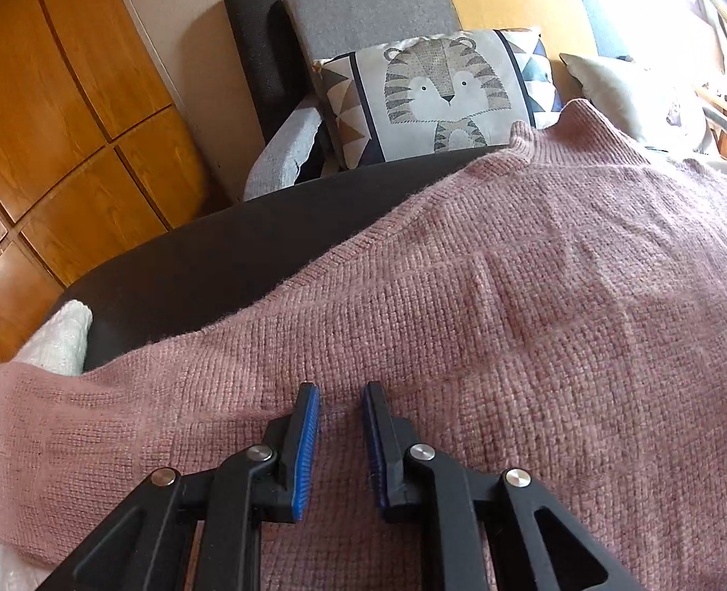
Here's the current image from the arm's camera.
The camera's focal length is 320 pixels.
[request] which one is more distant the surface at [386, 468] or the surface at [382, 313]
[reply] The surface at [382, 313].
[request] Which one is closer up, the surface at [146, 358] or the surface at [500, 168]?
[reply] Pretty sure it's the surface at [146, 358].
[request] The surface at [540, 268] is it farther from camera than the surface at [395, 513]?
[reply] yes
[request] What is the distance between the surface at [386, 468] and the surface at [500, 168], measured point to point?
[reply] About 6.9 in, straight-line.
[request] Find out if the surface at [391, 448] is farther than 6 in from the camera
[reply] no
